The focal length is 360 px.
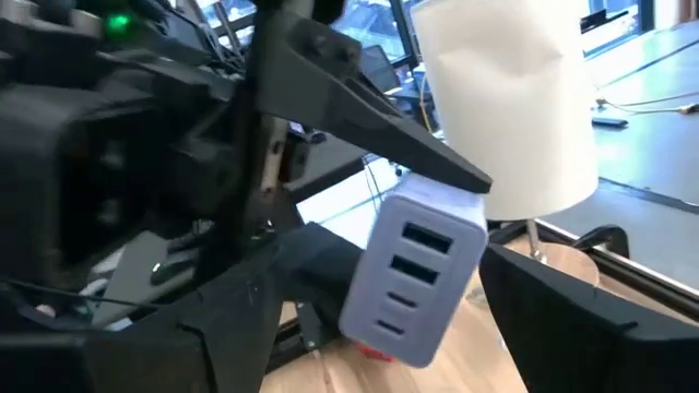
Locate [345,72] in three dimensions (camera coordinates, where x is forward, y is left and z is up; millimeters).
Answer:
(135, 4, 48)

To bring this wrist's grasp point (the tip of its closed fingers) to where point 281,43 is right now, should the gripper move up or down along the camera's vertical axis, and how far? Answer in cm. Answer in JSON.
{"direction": "up", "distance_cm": 6.7}

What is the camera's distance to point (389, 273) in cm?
9.9

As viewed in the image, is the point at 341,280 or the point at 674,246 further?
the point at 674,246

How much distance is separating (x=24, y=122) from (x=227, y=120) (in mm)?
59

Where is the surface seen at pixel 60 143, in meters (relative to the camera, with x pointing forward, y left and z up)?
(0.083, 0.070, 0.013)

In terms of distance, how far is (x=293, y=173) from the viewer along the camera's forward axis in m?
0.162

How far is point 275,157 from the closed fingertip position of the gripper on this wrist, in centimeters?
6.8

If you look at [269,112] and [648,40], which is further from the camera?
[648,40]

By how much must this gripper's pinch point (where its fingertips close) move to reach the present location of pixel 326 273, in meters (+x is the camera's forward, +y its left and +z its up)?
(0.029, 0.023, -0.012)

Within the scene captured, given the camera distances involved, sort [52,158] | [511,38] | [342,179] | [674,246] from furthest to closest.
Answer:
[674,246] > [342,179] > [511,38] > [52,158]

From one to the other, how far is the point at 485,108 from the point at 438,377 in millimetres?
335

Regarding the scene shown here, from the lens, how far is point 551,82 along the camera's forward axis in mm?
330

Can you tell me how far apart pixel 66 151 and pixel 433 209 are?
92 millimetres

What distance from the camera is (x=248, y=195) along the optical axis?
0.143 metres

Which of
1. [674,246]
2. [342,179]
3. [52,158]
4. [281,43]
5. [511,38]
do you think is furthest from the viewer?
[674,246]

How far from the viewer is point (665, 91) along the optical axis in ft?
9.806

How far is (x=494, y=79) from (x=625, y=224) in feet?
6.645

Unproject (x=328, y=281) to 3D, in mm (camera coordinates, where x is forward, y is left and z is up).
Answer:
(137, 11, -33)

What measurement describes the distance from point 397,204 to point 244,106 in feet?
0.235

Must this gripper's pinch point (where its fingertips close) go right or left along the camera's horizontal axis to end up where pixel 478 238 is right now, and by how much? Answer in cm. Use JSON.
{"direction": "right", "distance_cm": 2.1}

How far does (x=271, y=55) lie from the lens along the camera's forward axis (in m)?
0.111

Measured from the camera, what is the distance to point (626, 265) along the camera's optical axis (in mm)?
475

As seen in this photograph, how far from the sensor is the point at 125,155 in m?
0.106

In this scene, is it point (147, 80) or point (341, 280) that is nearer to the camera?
point (147, 80)

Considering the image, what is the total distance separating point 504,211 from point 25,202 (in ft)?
1.300

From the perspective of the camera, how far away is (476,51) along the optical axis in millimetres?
333
